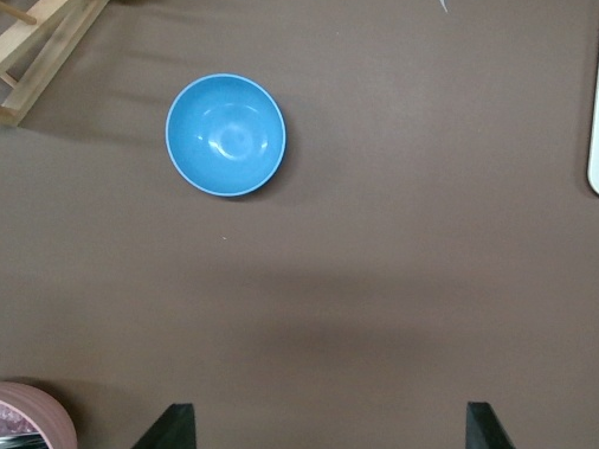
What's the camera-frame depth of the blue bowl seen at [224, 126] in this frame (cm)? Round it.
It's about 55 cm away.
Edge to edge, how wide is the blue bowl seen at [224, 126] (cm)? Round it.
13 cm
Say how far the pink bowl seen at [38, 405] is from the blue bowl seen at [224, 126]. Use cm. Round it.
40 cm or so.
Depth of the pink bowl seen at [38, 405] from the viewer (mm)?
Around 536 mm.
